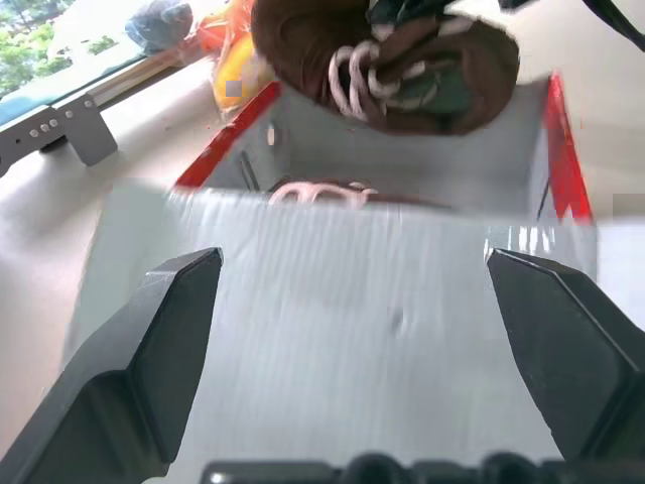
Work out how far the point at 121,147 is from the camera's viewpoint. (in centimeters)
43 centimeters.
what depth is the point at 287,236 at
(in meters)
0.15 meters.
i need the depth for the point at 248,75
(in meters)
0.43 meters.
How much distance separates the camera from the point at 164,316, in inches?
3 inches.
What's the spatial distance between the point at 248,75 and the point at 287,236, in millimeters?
340 millimeters.
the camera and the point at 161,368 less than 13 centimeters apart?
Yes.
